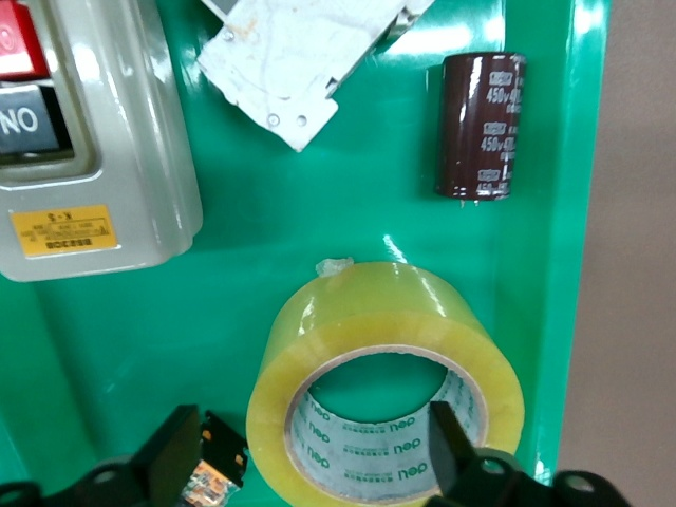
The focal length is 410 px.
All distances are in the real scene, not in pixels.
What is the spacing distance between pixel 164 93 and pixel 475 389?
158 mm

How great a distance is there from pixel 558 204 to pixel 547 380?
0.080 metres

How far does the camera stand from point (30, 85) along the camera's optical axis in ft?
0.368

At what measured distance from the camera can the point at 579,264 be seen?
16.2 centimetres

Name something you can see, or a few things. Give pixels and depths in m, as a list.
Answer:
- tape [386, 397]: 0.214 m
- white angular breaker [300, 59]: 0.128 m
- small dark cylindrical capacitor [481, 127]: 0.145 m
- grey switch box [91, 138]: 0.119 m

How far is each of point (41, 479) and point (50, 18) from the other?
0.199 meters

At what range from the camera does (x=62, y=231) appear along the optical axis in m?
0.128

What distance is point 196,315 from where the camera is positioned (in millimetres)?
194

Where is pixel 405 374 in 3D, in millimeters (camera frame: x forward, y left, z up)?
(209, -33, -60)

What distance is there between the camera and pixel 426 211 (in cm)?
18.0

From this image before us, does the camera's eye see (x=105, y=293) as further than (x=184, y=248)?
Yes

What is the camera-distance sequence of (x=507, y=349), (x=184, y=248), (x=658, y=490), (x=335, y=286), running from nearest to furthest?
(x=184, y=248)
(x=335, y=286)
(x=507, y=349)
(x=658, y=490)

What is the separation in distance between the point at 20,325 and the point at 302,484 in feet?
0.468

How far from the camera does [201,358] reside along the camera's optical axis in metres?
0.202

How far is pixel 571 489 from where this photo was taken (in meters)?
0.094

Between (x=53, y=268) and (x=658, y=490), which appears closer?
(x=53, y=268)

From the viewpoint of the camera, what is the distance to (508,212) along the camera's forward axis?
17.5 centimetres

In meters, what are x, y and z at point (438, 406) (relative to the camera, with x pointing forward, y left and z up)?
(0.144, -0.034, -0.052)
